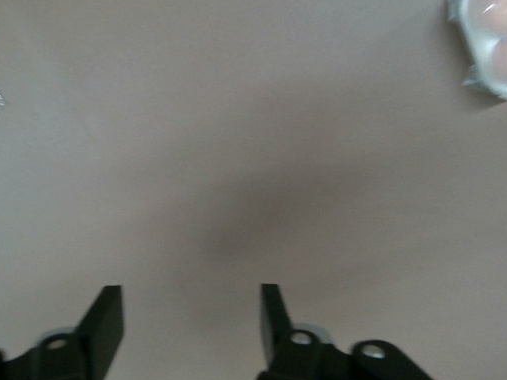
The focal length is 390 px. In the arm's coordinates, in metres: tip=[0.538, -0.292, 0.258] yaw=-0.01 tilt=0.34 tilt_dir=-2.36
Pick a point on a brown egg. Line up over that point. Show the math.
Brown egg: pixel (505, 4)
Going straight down, the gripper lands at: (265, 136)
Offset right in the picture: about 0.175 m
Offset up in the picture: about 0.121 m
Picture right, in the arm's axes = (cos(yaw), sin(yaw)) = (cos(-0.01), sin(-0.01)) = (1.000, -0.010)
Picture up, in the arm's axes = (-sin(yaw), cos(yaw)) = (0.010, 1.000)
Move = offset right * picture right + offset up * picture up = 0.175 * (1.000, -0.010) + 0.121 * (0.010, 1.000) = (0.176, 0.119) m
New position = tip + move = (0.538, -0.292) + (0.176, 0.119) = (0.714, -0.173) m
Distance to move = sqrt(0.176^2 + 0.119^2) = 0.212 m
Lined up already (within 0.02 m)? 0.212 >= 0.02, so no
